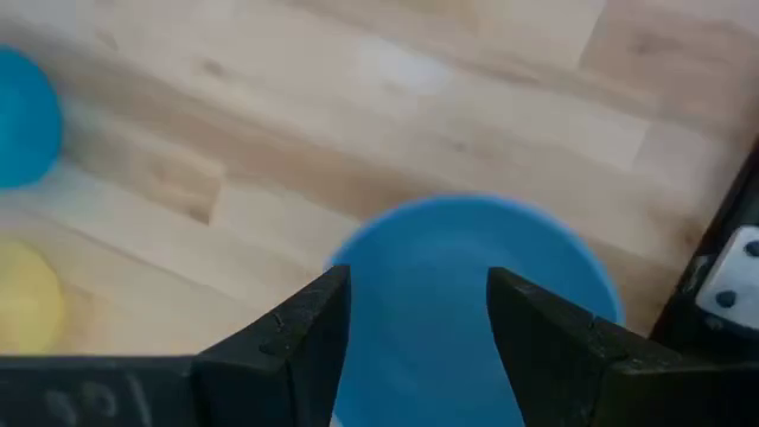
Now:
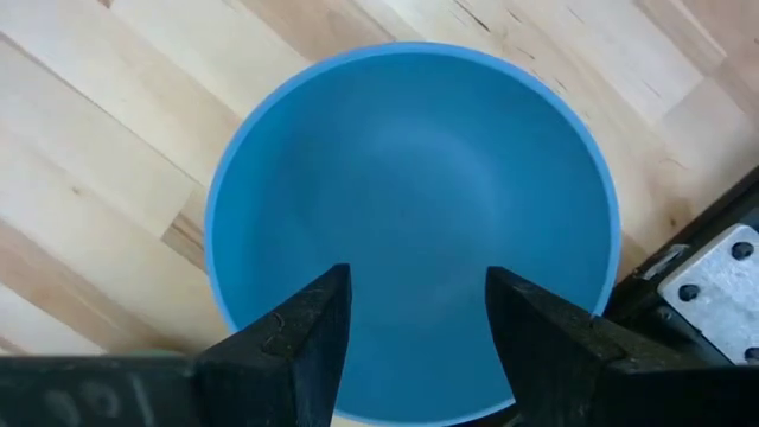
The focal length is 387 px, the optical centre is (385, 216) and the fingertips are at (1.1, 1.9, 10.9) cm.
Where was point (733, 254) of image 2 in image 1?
[752, 254]
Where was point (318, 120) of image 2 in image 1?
[371, 262]
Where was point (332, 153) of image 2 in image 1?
[388, 277]
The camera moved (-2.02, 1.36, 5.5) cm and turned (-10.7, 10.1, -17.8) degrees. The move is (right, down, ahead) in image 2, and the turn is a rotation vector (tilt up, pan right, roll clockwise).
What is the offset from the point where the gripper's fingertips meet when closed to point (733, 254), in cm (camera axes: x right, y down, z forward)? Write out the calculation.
Match in image 1: (752, 254)
Lens distortion: small
Corrected for the turn = (752, 254) rotated by (10.7, -10.1, 17.8) degrees = (621, 267)
Parallax in x = 621 - 733 = -112 px
Pixels from centre = 621 - 385 = 236 px
Depth = (focal length * move right - pixels from centre * move ahead) / parallax = (387 * (-2.02) - 236 * 5.5) / (-112) = (-781.74 - 1298) / (-112) = -2079.74 / (-112) = 18.6 cm
Right of the camera ≈ 16.9 cm
Down from the camera ≈ 1.9 cm
Offset = (right, down, depth) - fingertips = (16.9, 1.9, 18.6) - (1.1, 1.9, 10.9) = (15.8, 0.0, 7.7) cm
Is that point where the fingertips would close? no
